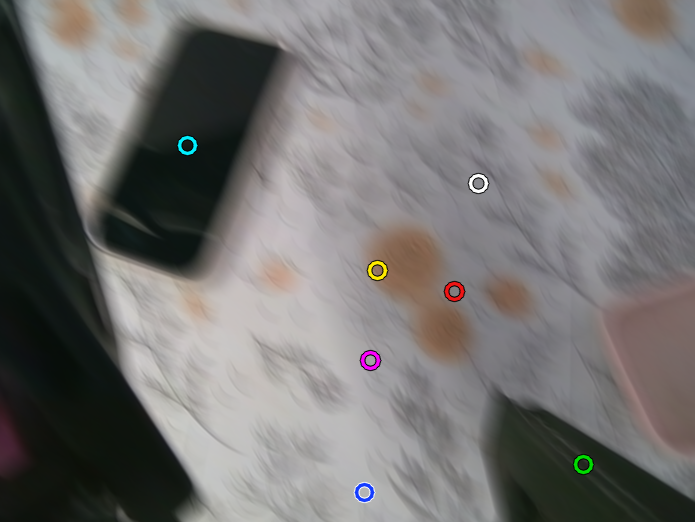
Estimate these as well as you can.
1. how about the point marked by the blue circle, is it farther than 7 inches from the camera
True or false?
true
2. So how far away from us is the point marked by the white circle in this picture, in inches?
11.1 inches
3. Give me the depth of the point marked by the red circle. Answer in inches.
10.5 inches
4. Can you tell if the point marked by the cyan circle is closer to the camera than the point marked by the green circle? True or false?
false
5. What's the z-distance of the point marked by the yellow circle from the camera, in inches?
10.7 inches
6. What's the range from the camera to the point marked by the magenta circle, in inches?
10.2 inches
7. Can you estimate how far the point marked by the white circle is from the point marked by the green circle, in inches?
8.8 inches
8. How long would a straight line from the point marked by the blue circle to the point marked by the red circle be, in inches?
4.3 inches
